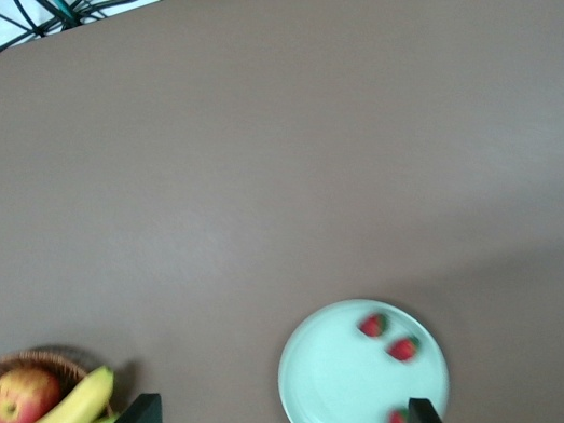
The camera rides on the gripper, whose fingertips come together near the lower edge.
The small red strawberry @ (402,350) closer than 180 mm to the fingertips?
A) No
B) Yes
Answer: A
From fingertips to the pale mint-green plate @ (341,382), what's the distance?
A) 374 mm
B) 193 mm
Answer: A
